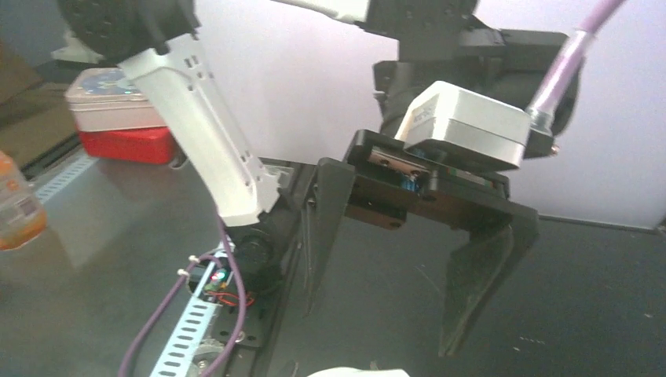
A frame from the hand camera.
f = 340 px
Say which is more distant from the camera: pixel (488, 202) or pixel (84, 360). pixel (84, 360)
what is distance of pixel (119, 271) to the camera 49.1 cm
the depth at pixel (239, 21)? 58.5 cm
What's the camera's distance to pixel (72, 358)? 39.2 cm
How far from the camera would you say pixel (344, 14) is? 21.9 cm
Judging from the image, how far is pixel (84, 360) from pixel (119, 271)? 13.0 cm
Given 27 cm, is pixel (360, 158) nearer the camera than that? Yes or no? yes
